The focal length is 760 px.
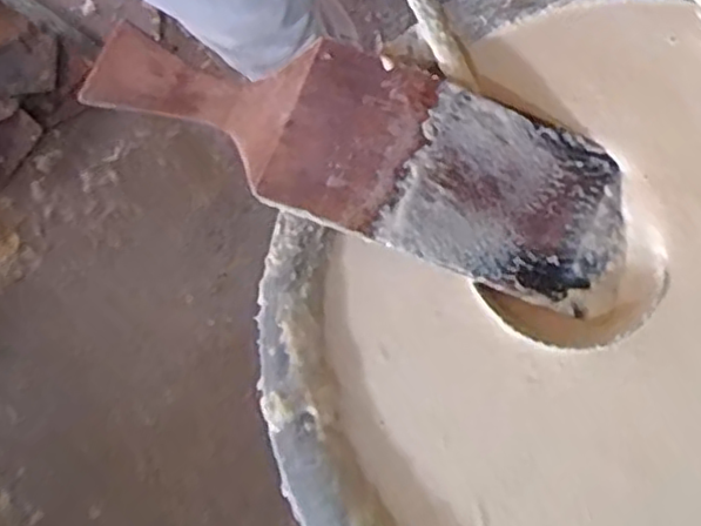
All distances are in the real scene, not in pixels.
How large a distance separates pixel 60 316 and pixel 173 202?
0.21m

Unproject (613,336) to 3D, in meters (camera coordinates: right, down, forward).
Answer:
(0.147, 0.041, 0.412)

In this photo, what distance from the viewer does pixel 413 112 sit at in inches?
17.14

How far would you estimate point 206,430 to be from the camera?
3.624ft

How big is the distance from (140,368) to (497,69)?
807mm

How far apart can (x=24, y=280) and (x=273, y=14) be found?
25.95 inches

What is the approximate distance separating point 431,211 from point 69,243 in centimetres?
85.5

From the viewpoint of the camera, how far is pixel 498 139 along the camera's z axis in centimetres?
43.1

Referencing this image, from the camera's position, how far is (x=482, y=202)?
0.43m

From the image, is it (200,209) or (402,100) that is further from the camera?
(200,209)

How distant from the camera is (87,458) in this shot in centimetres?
114.7

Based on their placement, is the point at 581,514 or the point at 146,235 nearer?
the point at 581,514

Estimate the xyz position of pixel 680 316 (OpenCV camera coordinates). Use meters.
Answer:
(0.189, 0.032, 0.416)

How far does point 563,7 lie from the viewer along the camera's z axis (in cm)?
44.2

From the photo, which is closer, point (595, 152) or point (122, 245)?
point (595, 152)

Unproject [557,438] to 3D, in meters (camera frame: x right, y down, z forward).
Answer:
(0.115, 0.096, 0.422)

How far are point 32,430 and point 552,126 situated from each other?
3.107ft

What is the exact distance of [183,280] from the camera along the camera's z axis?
1.12 meters

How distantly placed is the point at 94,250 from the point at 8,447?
0.27m

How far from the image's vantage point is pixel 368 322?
445mm

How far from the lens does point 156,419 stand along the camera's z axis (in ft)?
3.67
